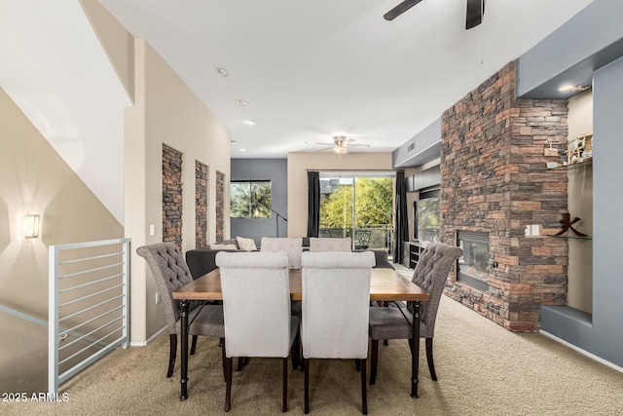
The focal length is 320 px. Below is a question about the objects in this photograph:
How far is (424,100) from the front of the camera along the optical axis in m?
4.52

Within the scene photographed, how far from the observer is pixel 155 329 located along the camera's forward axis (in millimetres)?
3219

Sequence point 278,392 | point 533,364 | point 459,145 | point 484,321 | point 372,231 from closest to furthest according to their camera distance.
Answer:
point 278,392 → point 533,364 → point 484,321 → point 459,145 → point 372,231

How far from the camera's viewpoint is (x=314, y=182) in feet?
26.4

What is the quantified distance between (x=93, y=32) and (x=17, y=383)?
134 inches

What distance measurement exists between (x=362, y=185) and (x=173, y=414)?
23.0ft

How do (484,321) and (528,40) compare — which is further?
(484,321)

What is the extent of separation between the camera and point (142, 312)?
9.87 ft

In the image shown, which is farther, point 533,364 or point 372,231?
point 372,231

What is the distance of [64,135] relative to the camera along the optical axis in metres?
3.16

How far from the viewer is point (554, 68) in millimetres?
2859

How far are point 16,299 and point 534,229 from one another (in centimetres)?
531

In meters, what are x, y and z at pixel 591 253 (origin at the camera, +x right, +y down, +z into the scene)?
(2.73, 0.45, 3.13)

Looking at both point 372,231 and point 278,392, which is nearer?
point 278,392

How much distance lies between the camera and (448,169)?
4.82 metres

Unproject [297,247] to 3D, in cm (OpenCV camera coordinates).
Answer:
(-16, 44, 353)

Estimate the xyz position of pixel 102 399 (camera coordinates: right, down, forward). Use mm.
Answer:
(-1360, 1249, 2084)

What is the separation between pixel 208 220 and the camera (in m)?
5.09

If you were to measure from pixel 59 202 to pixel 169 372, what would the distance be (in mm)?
2377

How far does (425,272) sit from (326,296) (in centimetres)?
112

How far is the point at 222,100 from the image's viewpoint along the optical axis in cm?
450

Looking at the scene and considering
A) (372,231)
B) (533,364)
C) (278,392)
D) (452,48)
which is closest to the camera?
(278,392)

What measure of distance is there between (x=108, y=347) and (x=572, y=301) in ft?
14.6
